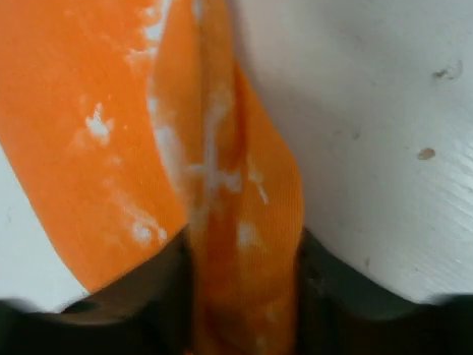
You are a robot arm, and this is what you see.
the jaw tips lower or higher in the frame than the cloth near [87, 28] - lower
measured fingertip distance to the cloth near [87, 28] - 11 cm
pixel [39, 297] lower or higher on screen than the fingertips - lower
